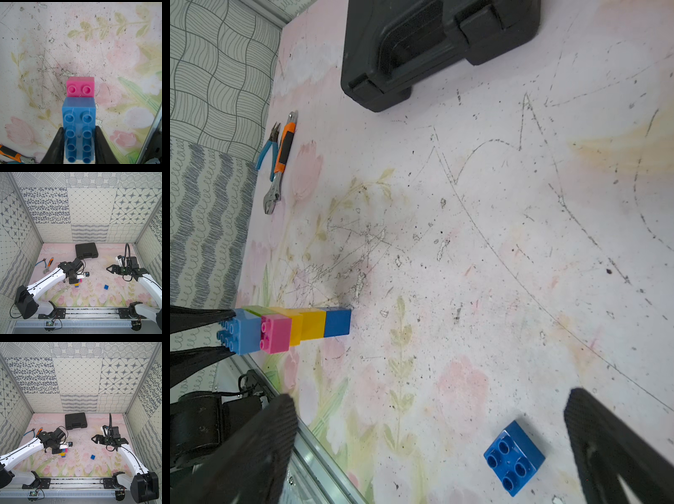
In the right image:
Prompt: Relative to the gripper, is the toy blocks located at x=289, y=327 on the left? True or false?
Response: true

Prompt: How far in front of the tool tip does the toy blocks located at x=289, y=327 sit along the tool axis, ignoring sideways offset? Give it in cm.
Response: 17.2 cm

